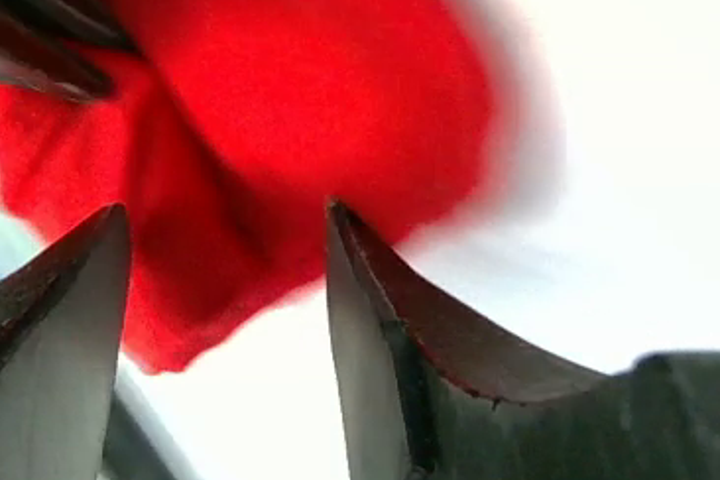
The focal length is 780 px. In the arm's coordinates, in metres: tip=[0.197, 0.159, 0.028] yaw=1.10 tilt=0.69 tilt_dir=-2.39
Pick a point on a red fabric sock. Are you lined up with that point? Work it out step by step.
Red fabric sock: at (307, 73)
Where the gripper would land if lowered vertically: (256, 195)
Offset right in the image: about 0.008 m
Offset up in the image: about 0.030 m
Image right, in the arm's axes = (cos(yaw), sin(yaw)) = (cos(1.10), sin(1.10)) = (0.454, 0.891)
Image up, in the arm's axes = (-sin(yaw), cos(yaw)) = (-0.891, 0.454)
Move = offset right * image right + offset up * image up = 0.008 * (0.454, 0.891) + 0.030 * (-0.891, 0.454) = (-0.023, 0.021) m
Target = tip + move = (0.197, 0.159) + (-0.023, 0.021) = (0.174, 0.180) m
Length of the move = sqrt((-0.023)^2 + 0.021^2) = 0.031 m
Lined up (within 0.02 m)? 0.031 >= 0.02, so no
